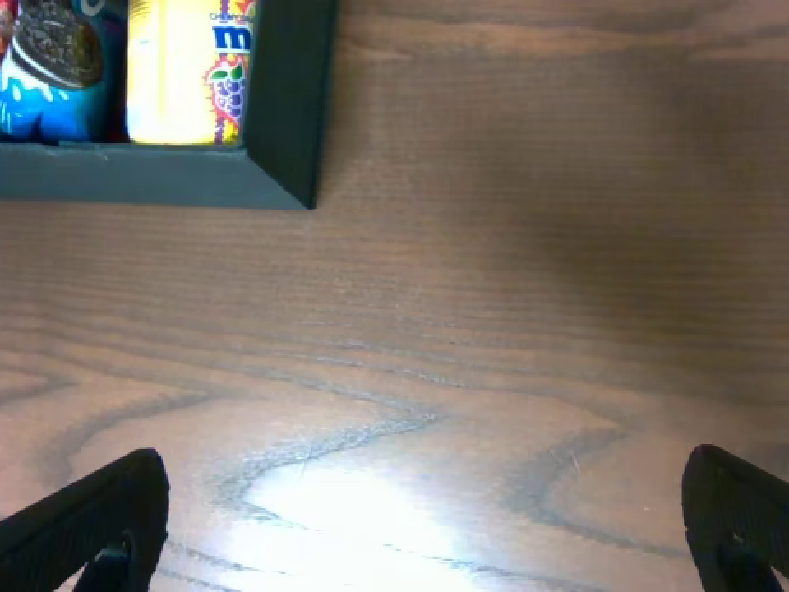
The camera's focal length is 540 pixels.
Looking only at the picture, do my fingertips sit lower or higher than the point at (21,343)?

Lower.

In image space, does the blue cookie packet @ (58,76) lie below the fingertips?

No.

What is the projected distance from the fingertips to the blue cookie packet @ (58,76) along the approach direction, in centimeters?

16 centimeters.

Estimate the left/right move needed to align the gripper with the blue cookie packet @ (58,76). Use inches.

Left: 6 inches.

